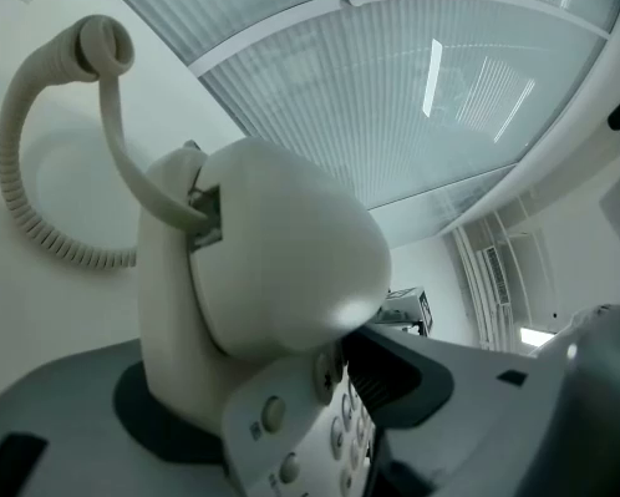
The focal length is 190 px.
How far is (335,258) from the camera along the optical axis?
0.068 metres

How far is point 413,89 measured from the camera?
15.94 inches

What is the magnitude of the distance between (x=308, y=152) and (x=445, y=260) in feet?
8.678

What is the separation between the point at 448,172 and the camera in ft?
2.853

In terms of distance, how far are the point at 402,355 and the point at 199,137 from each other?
1.116ft

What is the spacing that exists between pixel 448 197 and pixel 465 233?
1.612 metres

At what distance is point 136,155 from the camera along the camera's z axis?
0.435 feet

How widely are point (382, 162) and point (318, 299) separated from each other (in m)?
0.810

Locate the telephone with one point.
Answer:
[265,282]

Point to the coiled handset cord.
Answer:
(16,171)

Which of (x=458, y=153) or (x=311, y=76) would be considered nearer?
(x=311, y=76)

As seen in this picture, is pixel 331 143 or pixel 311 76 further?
pixel 331 143

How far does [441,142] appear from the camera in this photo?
2.095 feet

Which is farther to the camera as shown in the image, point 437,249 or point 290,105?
point 437,249

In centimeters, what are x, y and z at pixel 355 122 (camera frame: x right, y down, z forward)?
(14.7, -38.3, 50.5)

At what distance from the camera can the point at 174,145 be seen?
184 mm

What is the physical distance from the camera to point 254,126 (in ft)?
1.439

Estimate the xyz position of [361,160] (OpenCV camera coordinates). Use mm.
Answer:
(207, -343, 684)

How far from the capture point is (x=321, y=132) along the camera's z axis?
20.48 inches
